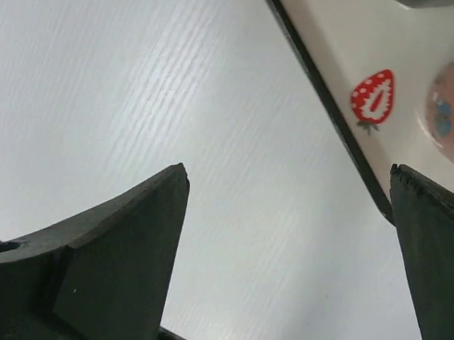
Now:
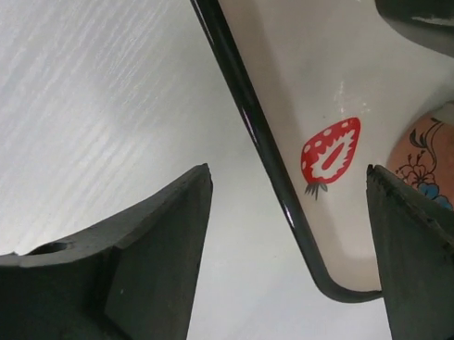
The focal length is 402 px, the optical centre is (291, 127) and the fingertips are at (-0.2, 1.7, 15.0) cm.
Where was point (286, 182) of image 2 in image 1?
[341, 119]
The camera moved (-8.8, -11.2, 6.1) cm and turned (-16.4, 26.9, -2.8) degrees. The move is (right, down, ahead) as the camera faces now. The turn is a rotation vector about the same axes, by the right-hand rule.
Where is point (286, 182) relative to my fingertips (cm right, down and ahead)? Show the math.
Match in image 1: (341, 119)
Lens distortion: small
Corrected for the turn = (341, 119) rotated by (16.4, -26.9, 2.8) degrees = (146, -8)
Disparity in y = -8 - 182 = -190 px
Pixels from centre = -8 - 127 = -135 px
Depth = (focal length * move down - pixels from centre * move ahead) / disparity = (402 * (-11.2) - (-135) * 6.1) / (-190) = (-4502.4 - (-823.5)) / (-190) = -3678.9 / (-190) = 19.4 cm
Right of the camera = (x - centre x) * depth / focal length = (286 - 291) * 19.4 / 402 = -0.2 cm
Down from the camera = (y - centre y) * depth / focal length = (182 - 127) * 19.4 / 402 = 2.7 cm
Offset = (right, down, depth) - fingertips = (-0.2, 2.7, 19.4) - (-0.2, 1.7, 15.0) = (0.0, 1.0, 4.4) cm
Is that point where the fingertips would close? no
